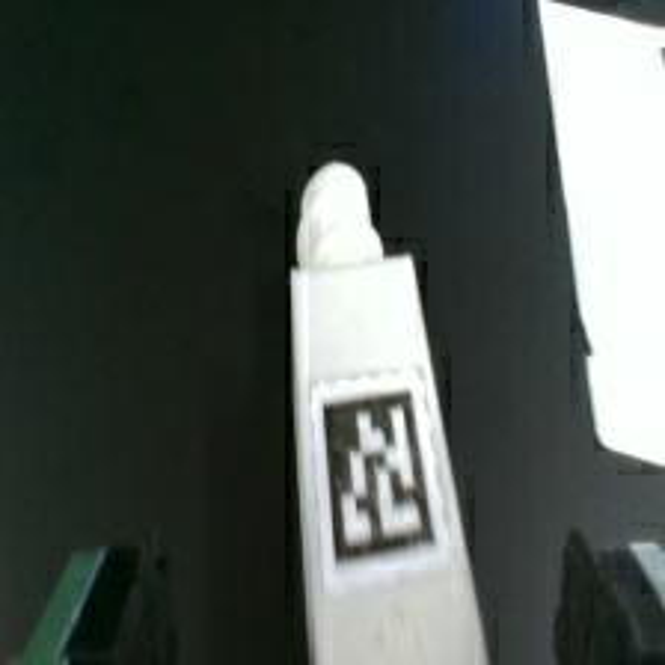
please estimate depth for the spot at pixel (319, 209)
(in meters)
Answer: Approximately 0.127m.
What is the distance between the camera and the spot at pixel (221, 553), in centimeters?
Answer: 11.8cm or so.
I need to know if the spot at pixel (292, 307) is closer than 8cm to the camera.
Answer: No
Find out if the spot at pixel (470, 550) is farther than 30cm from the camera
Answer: No
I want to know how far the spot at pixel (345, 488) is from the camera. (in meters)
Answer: About 0.093m from the camera.
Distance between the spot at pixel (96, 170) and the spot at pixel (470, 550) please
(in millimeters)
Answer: Close to 139mm.
